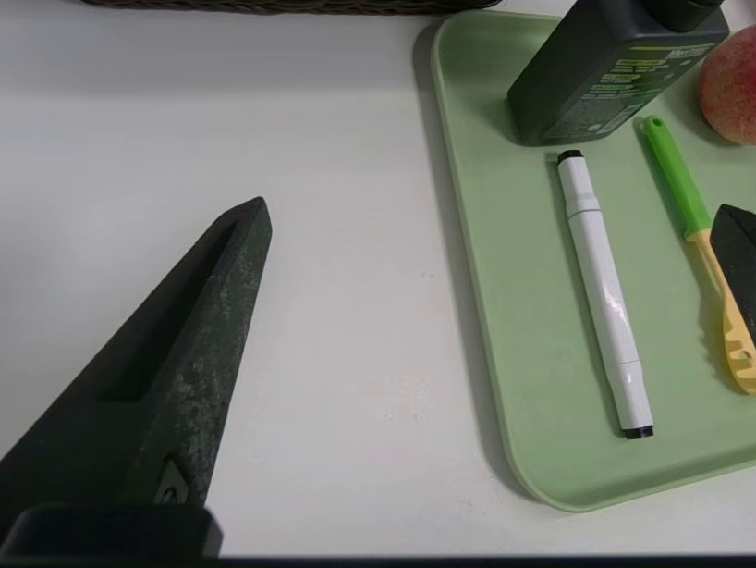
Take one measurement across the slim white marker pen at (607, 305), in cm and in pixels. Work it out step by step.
Real size ≈ 15.2 cm
Edge pixels: (569, 151), (640, 437)
Apparent size = √((640 − 569)² + (437 − 151)²) = 295 px
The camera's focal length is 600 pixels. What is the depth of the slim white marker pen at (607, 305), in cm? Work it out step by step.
Depth = focal length × real size / apparent size = 600 × 15.2 / 295 = 30.9 cm
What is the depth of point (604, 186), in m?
0.346
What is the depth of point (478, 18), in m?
0.342
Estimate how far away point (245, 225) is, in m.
0.111
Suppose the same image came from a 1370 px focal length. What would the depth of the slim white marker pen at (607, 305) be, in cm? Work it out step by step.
Depth = focal length × real size / apparent size = 1370 × 15.2 / 295 = 70.6 cm
